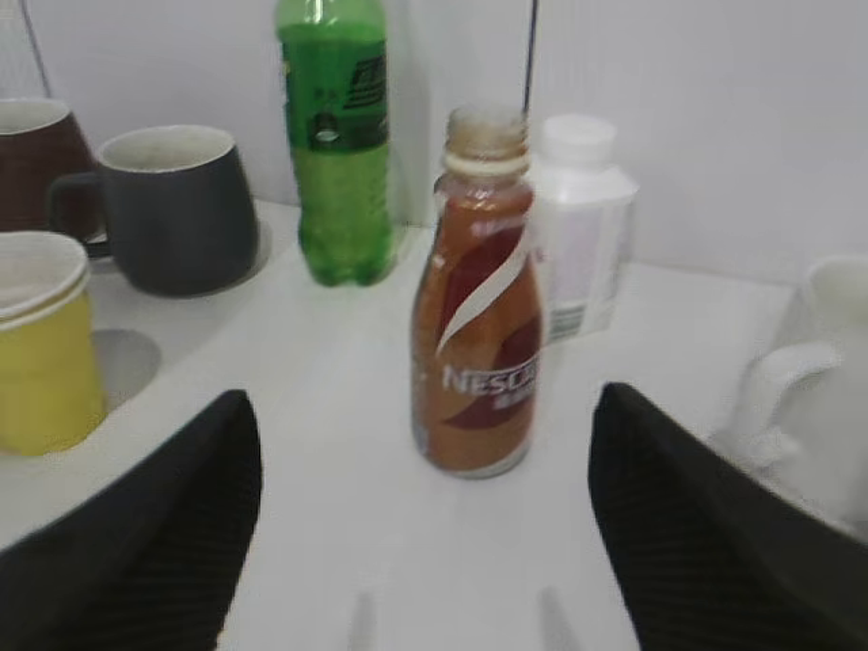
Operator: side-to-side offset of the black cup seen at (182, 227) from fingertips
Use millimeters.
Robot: left 151 millimeters
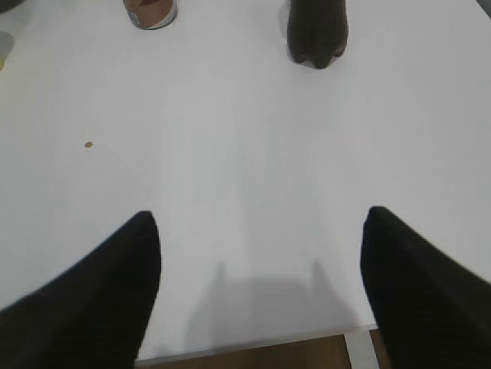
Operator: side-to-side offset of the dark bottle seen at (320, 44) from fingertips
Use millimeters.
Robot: right 55 millimeters
